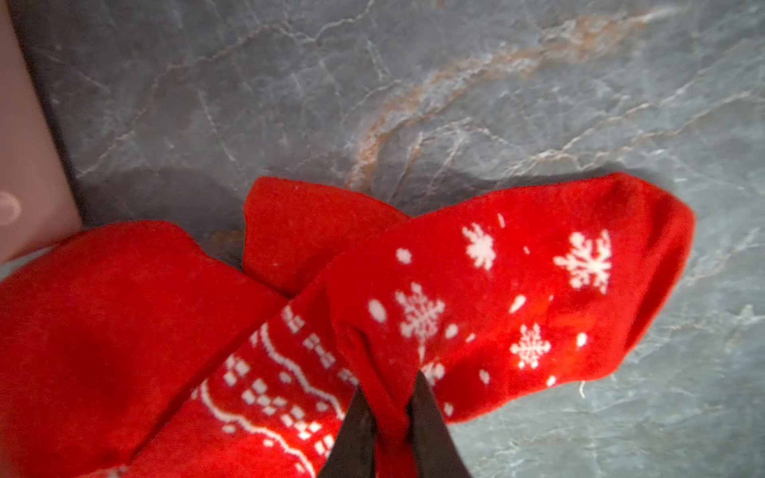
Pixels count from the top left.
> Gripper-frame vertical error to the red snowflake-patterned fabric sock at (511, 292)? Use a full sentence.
For the arm to point straight at the red snowflake-patterned fabric sock at (511, 292), its up/down shift in the gripper's own frame is 1.3 in up.
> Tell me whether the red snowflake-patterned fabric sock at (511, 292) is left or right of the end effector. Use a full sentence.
In the photo, the red snowflake-patterned fabric sock at (511, 292) is found to the right of the gripper.
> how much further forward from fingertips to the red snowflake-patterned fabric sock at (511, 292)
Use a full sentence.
In the pointing direction, the distance still to close between the jaws and the red snowflake-patterned fabric sock at (511, 292) is 0.3 in.
